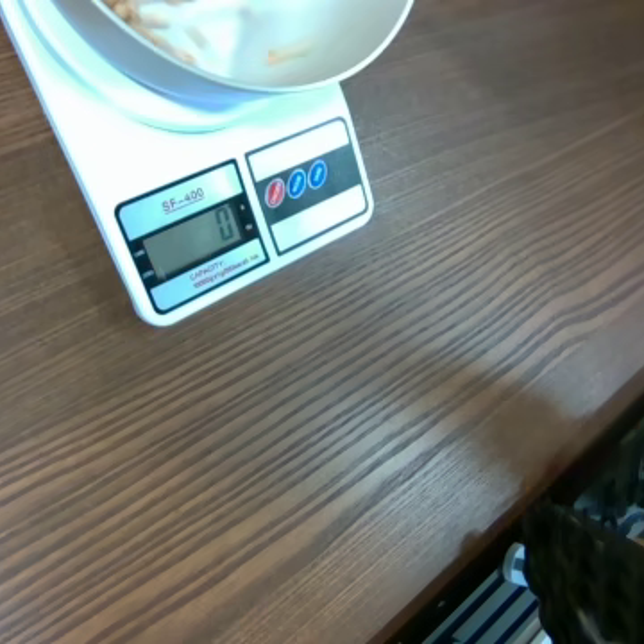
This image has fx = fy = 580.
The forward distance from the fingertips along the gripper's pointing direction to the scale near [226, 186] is 21.4 cm.
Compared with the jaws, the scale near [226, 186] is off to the left.
